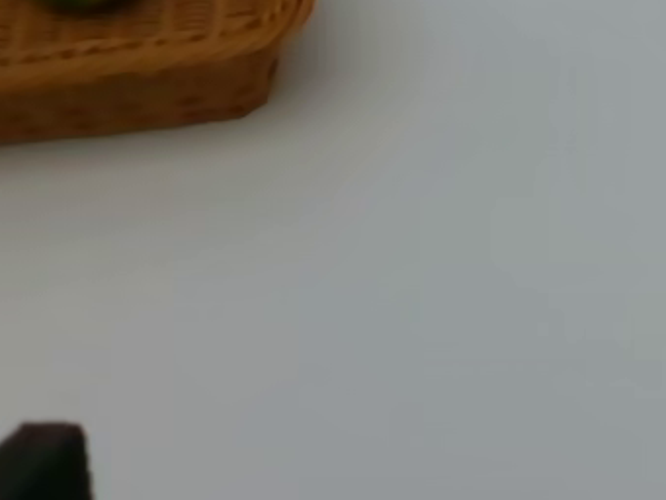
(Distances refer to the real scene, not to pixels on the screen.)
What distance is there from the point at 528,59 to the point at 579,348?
0.17 m

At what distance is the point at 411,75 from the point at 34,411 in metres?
0.22

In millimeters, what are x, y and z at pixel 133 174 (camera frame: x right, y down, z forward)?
(-88, -34, 529)

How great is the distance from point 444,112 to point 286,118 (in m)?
0.07

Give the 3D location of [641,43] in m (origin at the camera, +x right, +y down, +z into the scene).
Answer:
(0.145, -0.097, 0.540)

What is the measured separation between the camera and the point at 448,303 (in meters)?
0.46

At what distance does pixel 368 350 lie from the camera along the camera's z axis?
44.9cm

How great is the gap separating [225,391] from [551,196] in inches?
6.14

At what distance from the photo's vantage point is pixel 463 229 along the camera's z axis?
48.2 centimetres

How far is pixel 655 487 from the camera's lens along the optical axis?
1.303ft

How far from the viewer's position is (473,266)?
468mm

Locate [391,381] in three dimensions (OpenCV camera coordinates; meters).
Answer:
(0.022, 0.049, 0.439)

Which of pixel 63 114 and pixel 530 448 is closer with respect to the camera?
pixel 530 448

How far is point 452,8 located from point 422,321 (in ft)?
0.63

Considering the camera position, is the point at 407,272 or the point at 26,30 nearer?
the point at 407,272

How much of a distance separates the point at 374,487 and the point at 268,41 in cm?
18.4

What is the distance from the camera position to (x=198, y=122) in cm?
54.1

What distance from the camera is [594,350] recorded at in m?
0.43

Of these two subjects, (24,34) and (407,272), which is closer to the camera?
(407,272)

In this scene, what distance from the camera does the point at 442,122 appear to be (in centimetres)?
52.4

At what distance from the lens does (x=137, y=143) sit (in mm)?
542
